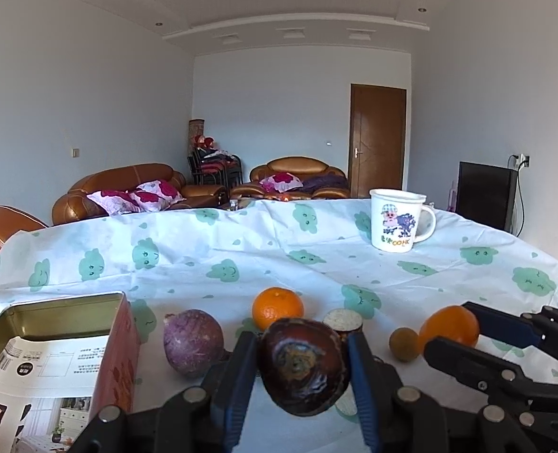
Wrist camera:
Looking at the cloud-patterned tablecloth near (262, 254) and point (99, 95), what sits nearer the lens is the cloud-patterned tablecloth near (262, 254).
In this image, the depth of the white cartoon mug near (398, 220) is roughly 44.4 cm.
By my estimate, the small brown kiwi-like fruit near (404, 343) is 20.1 cm from the camera.
The estimated depth of the purple passion fruit near (193, 342) from the camera is 17.6 cm.
The segment joining the small brown kiwi-like fruit near (404, 343) and the dark brown fruit near (304, 366) has a length of 14.2 cm.
